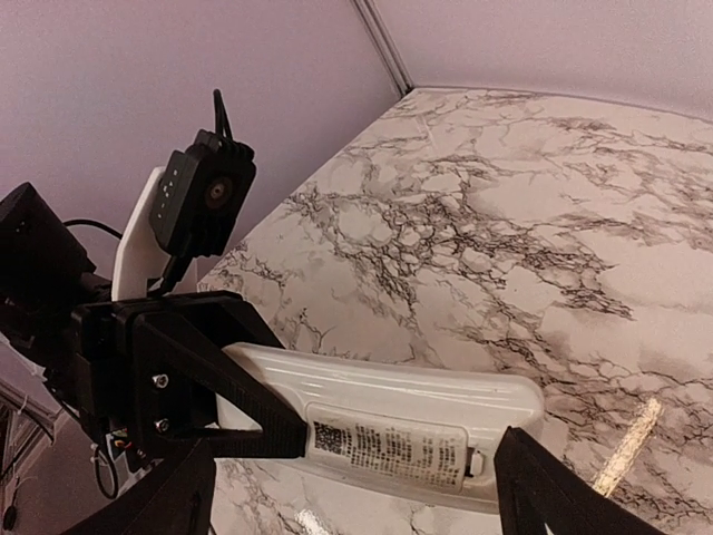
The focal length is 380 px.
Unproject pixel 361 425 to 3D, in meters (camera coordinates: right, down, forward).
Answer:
(0.004, 0.051, 0.116)

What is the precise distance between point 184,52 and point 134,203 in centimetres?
26.4

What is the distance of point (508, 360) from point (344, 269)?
227 mm

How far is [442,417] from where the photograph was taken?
0.348ft

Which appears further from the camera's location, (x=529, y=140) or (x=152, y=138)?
(x=152, y=138)

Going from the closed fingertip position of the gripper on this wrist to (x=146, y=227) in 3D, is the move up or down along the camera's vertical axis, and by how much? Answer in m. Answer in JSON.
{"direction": "up", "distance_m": 0.068}

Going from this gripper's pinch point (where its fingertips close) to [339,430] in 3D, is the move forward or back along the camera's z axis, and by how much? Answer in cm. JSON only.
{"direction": "forward", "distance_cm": 2.6}

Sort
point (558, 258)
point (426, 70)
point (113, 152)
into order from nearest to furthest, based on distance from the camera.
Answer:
point (558, 258) < point (113, 152) < point (426, 70)

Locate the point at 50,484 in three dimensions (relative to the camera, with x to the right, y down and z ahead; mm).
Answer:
(-509, 375, 444)

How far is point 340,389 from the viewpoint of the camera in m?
0.123

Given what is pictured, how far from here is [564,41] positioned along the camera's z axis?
1.432 feet

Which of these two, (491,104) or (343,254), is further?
(491,104)

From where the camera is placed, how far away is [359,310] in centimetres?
40.1

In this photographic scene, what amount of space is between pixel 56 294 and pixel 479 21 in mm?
666

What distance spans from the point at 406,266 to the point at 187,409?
299mm

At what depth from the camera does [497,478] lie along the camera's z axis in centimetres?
9.2

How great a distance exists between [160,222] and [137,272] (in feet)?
0.097

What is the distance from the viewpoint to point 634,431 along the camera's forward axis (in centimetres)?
19.6

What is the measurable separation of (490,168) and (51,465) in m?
0.852

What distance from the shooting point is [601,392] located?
227mm

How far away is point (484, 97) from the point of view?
578mm

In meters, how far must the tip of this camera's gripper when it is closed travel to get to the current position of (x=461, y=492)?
0.039

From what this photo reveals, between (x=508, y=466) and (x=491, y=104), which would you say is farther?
(x=491, y=104)

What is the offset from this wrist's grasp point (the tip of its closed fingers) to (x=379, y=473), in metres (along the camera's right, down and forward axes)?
(0.008, 0.017, 0.019)

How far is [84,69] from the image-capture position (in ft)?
1.453

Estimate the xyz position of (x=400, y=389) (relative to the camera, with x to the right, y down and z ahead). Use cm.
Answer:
(1.6, 3.8, 11.4)

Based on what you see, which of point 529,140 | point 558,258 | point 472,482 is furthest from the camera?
point 529,140
